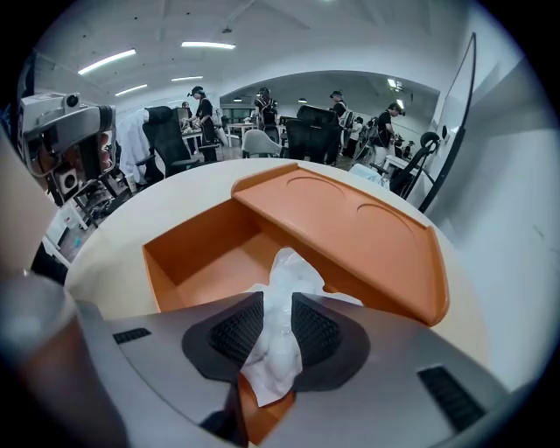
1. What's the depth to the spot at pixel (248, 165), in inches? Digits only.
17.9
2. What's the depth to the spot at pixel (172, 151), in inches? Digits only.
37.8
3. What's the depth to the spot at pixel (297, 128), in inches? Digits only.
43.3
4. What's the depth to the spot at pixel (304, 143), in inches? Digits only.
49.1
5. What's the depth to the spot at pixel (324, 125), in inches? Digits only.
39.7
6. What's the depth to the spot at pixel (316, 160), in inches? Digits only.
56.2
